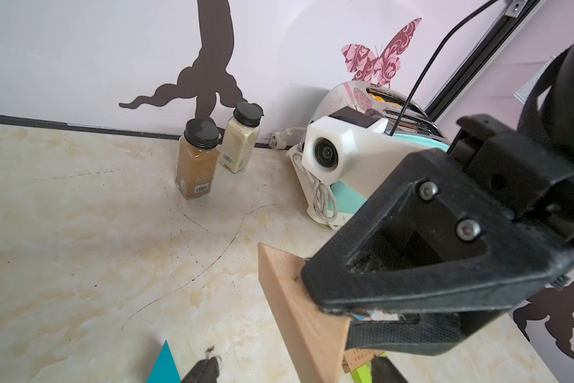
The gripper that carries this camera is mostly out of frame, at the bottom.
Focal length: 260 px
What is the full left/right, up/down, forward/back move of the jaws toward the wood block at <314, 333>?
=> Right 0.8 centimeters, then up 2.3 centimeters, then back 0.3 centimeters.
